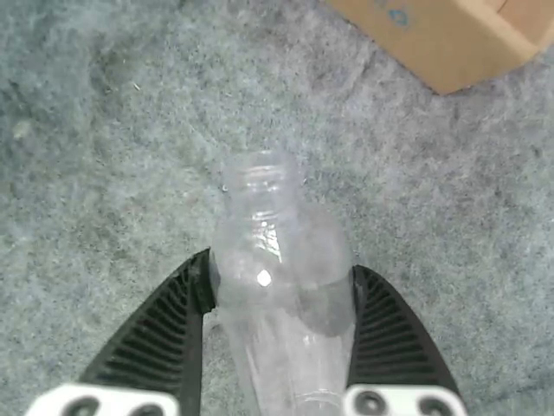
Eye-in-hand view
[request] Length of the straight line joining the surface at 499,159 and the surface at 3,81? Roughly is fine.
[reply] about 22 cm
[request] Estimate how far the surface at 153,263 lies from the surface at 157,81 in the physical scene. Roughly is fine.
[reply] about 8 cm
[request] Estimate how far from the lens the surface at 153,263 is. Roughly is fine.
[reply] about 17 cm
